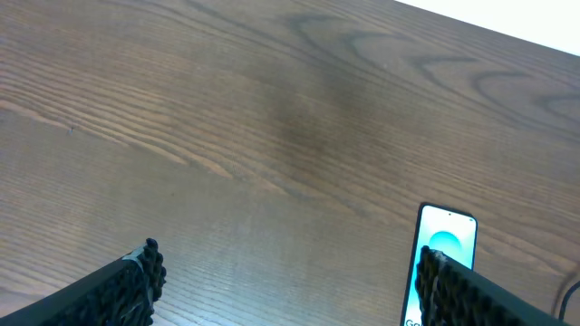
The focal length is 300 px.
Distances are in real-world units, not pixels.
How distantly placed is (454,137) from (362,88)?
0.486ft

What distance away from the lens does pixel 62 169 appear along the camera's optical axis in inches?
14.13

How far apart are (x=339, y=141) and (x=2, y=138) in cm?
42.6

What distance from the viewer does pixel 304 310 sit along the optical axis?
340 millimetres

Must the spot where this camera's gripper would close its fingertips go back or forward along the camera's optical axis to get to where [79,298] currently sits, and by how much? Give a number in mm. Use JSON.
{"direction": "back", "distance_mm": 29}

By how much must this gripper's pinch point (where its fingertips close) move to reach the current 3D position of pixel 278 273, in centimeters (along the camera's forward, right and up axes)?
(25.3, -1.6, -9.6)

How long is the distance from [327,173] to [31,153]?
1.219 feet

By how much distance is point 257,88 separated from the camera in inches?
16.13

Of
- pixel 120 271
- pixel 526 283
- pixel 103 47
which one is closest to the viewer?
pixel 120 271

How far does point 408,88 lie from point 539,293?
0.315 metres

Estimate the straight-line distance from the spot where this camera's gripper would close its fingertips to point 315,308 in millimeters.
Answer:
283

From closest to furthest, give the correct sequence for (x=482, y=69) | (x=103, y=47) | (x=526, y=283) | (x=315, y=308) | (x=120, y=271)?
(x=120, y=271)
(x=315, y=308)
(x=526, y=283)
(x=103, y=47)
(x=482, y=69)

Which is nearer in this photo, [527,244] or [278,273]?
[278,273]

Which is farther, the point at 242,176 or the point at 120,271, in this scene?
the point at 242,176

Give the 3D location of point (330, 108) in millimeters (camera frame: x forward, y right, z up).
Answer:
(411, 53, 77)

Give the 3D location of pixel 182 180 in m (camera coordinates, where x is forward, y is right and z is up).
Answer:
(0.368, -0.137, -0.022)

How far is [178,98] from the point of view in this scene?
15.60 inches

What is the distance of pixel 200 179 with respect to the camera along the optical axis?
37.0 centimetres

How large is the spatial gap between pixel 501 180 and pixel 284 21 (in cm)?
38.7

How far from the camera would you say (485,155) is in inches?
16.21

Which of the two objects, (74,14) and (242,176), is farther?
(74,14)

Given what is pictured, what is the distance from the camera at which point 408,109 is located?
421mm

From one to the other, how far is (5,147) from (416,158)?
1.725 feet

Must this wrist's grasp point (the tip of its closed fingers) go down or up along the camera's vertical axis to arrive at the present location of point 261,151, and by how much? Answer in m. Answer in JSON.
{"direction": "up", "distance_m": 0.049}

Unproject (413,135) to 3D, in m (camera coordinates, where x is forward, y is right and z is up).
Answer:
(0.411, 0.169, 0.039)

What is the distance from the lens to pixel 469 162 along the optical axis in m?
0.407

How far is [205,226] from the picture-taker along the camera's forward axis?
1.166 ft
